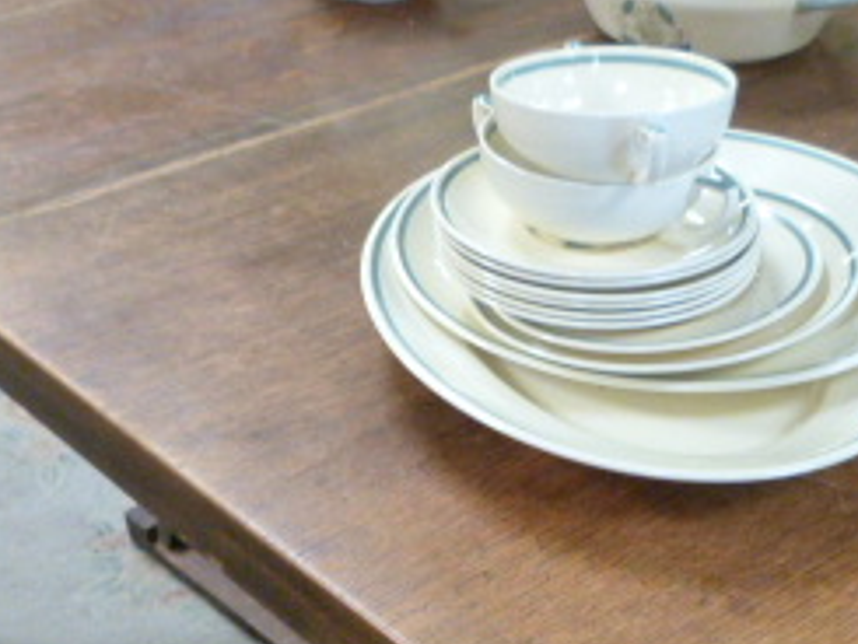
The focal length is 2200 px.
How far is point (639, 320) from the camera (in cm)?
118.2
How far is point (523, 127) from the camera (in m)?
1.195
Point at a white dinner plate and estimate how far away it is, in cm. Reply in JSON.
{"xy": [642, 414], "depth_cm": 118.0}
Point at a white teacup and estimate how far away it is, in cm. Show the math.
Pixel: (597, 201)
Endpoints: (485, 176), (730, 208)
Size in pixels = √((730 - 485)² + (208 - 176)²) = 247 px
Physical size ≈ 13.5 cm
Distance = focal length · physical size / size in pixels = 2200 · 13.5 / 247 = 120.2 cm
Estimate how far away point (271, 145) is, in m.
1.471
